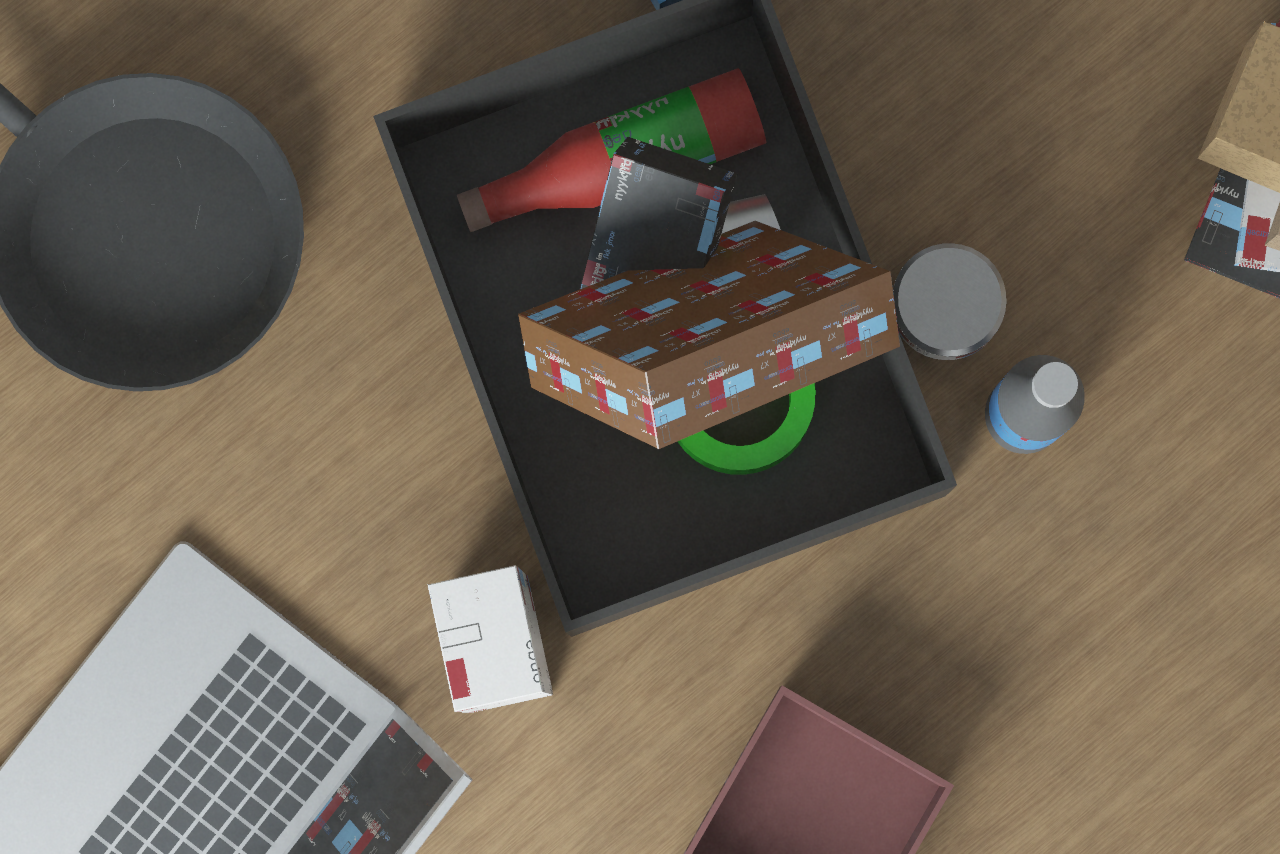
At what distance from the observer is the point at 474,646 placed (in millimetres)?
2438

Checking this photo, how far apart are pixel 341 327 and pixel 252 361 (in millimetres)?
72

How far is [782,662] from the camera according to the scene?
260.7 centimetres

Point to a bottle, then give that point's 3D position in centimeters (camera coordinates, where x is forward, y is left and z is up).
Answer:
(1034,404), at (242.8, -27.5, 1.6)

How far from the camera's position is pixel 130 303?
8.644 feet

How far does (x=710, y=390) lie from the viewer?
7.790ft

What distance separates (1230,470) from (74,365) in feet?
2.852

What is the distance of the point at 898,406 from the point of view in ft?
8.593

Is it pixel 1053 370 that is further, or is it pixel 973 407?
pixel 973 407

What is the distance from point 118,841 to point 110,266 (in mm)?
433

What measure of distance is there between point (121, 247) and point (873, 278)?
595mm

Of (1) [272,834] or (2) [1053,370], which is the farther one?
(1) [272,834]

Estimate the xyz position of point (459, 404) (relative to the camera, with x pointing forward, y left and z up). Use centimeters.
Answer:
(262.8, 13.6, 1.7)

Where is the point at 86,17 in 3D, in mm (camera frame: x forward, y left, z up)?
(2658, 423, 313)

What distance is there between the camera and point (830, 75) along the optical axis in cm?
264.5

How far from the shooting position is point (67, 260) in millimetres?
2638

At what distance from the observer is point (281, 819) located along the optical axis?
259.1cm

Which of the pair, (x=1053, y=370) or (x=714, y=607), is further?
(x=714, y=607)
